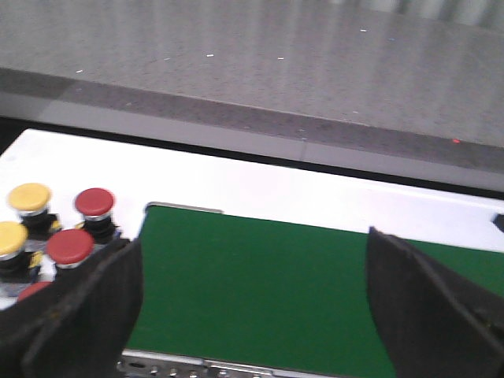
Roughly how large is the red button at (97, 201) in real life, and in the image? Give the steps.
Physical size: about 3.5 cm
Edge pixels: (75, 201), (113, 201)
Size in pixels = 113 - 75 = 38 px
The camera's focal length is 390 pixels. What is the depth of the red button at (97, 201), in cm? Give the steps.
Distance = focal length * physical size / size in pixels = 390 * 3.5 / 38 = 35.9 cm
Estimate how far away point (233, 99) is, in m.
0.534
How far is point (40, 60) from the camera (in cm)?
54.4
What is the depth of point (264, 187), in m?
0.549
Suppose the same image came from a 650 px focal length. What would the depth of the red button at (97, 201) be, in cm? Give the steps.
Distance = focal length * physical size / size in pixels = 650 * 3.5 / 38 = 59.9 cm
